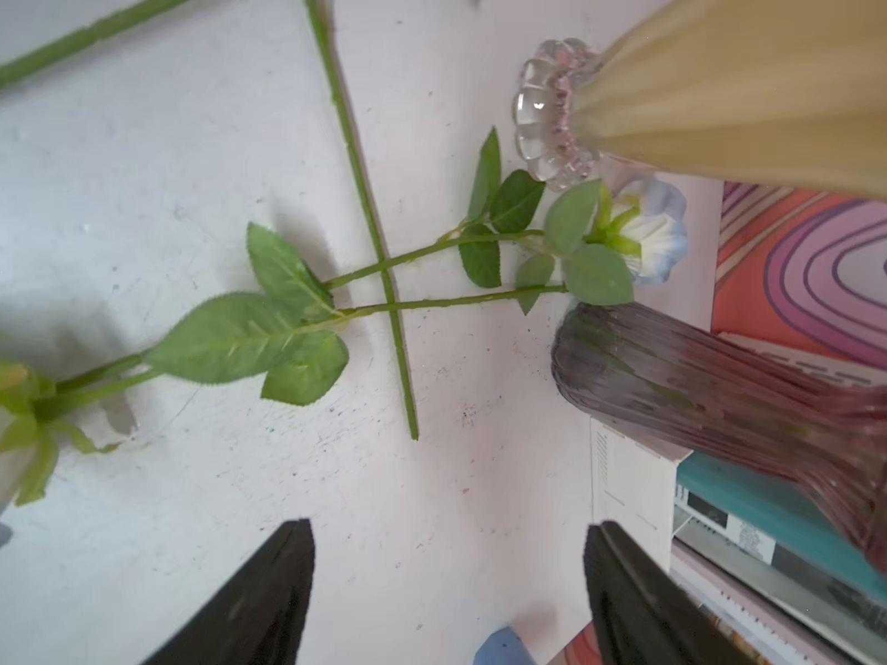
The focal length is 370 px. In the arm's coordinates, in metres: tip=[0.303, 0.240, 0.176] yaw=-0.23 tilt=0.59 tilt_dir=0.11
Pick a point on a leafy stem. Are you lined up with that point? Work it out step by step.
Leafy stem: at (439, 245)
Where the gripper would land: (330, 368)
Offset right in the image ≈ 0.082 m
Offset up in the image ≈ 0.058 m
Image right, in the arm's axes = (cos(yaw), sin(yaw)) = (cos(-0.23), sin(-0.23)) = (0.974, -0.228)
Image up, in the arm's axes = (-sin(yaw), cos(yaw)) = (0.228, 0.974)
Move = offset right × image right + offset up × image up = 0.082 × (0.974, -0.228) + 0.058 × (0.228, 0.974) = (0.093, 0.038) m
Target = tip + move = (0.303, 0.240) + (0.093, 0.038) = (0.396, 0.278) m
Length of the move = √(0.093² + 0.038²) = 0.100 m
Lined up (within 0.02 m)? 0.100 ≥ 0.02, so no
